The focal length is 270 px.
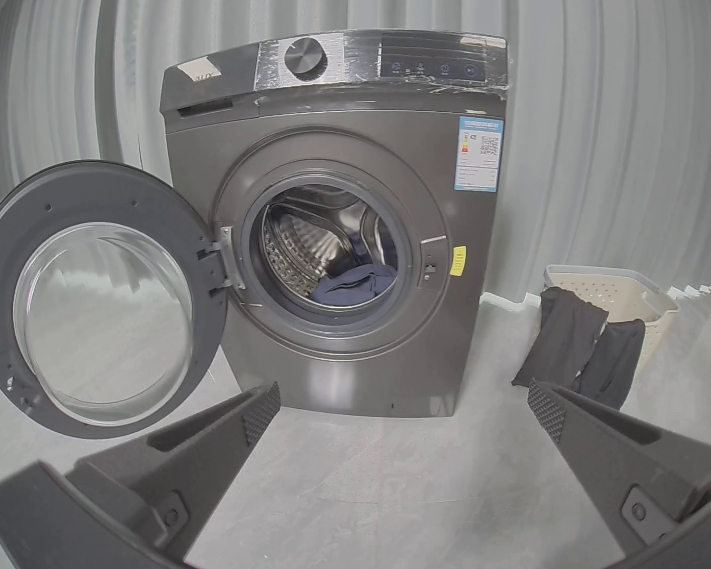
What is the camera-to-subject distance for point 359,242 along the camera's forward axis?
75.5cm

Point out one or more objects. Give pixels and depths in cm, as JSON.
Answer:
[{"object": "blue garment", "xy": [354, 281], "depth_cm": 66.4}]

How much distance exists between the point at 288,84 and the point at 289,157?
0.116 meters

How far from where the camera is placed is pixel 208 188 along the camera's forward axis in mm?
442

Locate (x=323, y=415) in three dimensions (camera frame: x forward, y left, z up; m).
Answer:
(0.721, 0.098, -0.368)

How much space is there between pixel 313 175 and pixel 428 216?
7.71 inches

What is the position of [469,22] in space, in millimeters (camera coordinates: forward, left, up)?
(594, -365, 913)

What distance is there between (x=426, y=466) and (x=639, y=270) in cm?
144.4

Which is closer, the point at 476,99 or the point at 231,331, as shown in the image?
the point at 476,99

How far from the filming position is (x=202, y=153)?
0.409m

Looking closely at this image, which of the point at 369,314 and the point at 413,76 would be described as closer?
the point at 413,76

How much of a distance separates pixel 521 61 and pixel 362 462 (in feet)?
4.529

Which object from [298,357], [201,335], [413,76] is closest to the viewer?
[413,76]

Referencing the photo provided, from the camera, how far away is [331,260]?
0.821 metres

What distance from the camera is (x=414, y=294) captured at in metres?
0.482

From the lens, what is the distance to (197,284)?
0.454 meters

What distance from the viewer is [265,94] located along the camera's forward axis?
0.338 metres

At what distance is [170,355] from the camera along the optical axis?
44.4 centimetres
